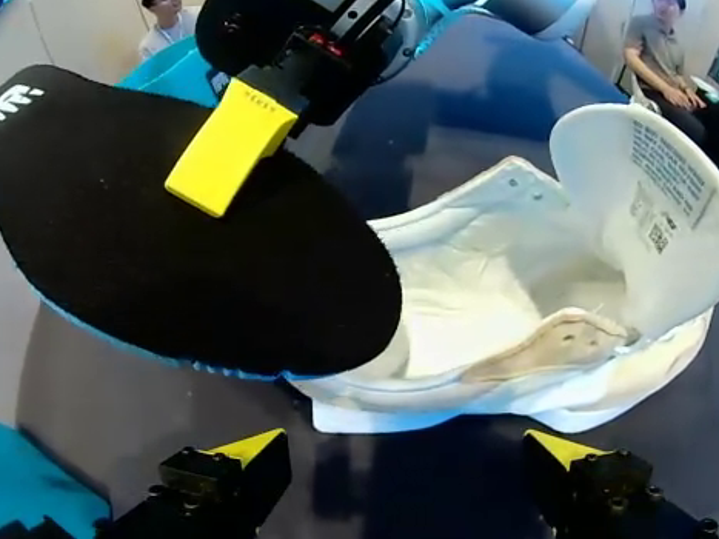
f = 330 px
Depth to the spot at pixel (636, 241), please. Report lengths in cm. 9.3
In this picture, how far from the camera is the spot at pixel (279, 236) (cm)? 10.0
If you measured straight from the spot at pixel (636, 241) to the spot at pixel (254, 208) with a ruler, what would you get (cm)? 13.9
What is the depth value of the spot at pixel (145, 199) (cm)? 7.9
